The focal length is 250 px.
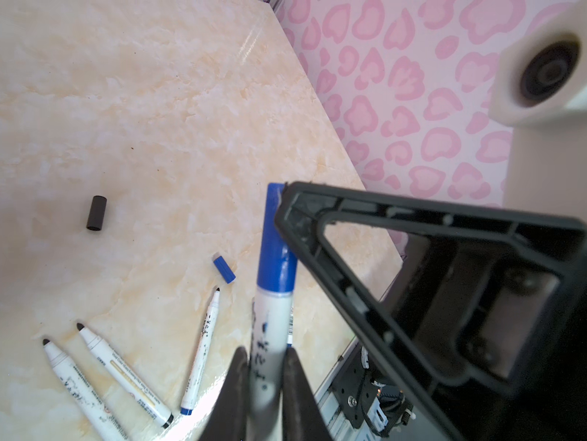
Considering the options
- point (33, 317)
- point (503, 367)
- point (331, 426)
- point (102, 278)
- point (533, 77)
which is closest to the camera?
point (503, 367)

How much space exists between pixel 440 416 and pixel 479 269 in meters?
0.040

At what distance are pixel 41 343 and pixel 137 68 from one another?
34.0 centimetres

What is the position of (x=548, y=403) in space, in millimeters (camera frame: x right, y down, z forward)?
(62, 42, 69)

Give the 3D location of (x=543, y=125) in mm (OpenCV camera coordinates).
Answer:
(94, -34, 107)

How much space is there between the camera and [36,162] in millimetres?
226

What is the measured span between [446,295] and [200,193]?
1.036 ft

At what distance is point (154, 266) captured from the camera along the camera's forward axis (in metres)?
0.271

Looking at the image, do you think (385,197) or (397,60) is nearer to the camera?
(385,197)

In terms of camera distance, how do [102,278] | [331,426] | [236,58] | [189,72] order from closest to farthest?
[102,278]
[331,426]
[189,72]
[236,58]

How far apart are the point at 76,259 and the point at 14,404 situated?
0.115 meters

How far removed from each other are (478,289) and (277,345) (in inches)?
2.47

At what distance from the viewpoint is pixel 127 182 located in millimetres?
279

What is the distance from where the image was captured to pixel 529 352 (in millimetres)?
70

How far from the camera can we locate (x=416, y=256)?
10.8 cm

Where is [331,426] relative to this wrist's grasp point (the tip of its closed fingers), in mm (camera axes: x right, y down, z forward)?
(65, 222, 267)

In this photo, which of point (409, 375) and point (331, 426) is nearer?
point (409, 375)

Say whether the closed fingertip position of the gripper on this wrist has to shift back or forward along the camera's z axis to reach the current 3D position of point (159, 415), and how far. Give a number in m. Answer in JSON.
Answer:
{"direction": "forward", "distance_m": 0.131}

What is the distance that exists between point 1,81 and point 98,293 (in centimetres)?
23.7

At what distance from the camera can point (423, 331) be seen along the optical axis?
0.288 ft

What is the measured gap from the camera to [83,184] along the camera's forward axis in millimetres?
247

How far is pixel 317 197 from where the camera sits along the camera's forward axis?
80 millimetres

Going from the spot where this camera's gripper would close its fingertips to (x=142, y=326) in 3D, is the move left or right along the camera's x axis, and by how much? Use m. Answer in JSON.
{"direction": "left", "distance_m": 0.149}

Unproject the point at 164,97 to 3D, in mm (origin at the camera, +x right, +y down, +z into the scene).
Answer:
(-194, -173, 349)

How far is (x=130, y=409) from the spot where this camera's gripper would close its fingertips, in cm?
22.6

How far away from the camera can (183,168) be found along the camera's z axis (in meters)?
0.333

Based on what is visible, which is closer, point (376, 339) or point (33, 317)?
point (376, 339)
